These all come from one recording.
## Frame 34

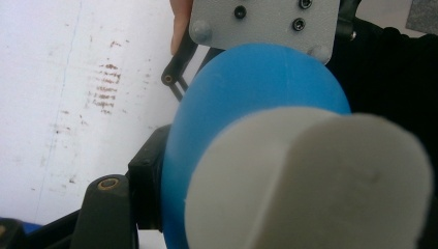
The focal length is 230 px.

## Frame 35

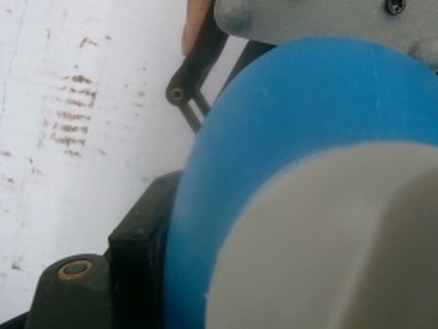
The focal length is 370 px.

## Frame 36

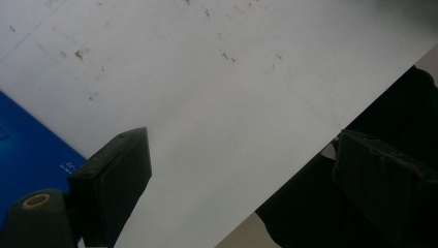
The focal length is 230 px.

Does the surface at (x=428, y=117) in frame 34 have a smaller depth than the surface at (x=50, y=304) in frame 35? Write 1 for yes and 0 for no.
0
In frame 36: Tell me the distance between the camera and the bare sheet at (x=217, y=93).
Approximately 243 millimetres.
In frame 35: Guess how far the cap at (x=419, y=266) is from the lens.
Approximately 49 millimetres.
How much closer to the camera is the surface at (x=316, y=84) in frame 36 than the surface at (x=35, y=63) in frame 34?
63 millimetres.
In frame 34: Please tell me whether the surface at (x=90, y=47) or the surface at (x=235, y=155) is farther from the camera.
The surface at (x=90, y=47).
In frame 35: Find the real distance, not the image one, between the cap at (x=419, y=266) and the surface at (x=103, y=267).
Approximately 66 millimetres.
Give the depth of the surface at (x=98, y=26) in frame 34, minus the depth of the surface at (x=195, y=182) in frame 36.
65 millimetres.
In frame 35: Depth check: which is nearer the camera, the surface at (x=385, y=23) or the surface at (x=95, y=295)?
The surface at (x=95, y=295).
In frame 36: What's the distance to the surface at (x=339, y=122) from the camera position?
Approximately 272 millimetres.
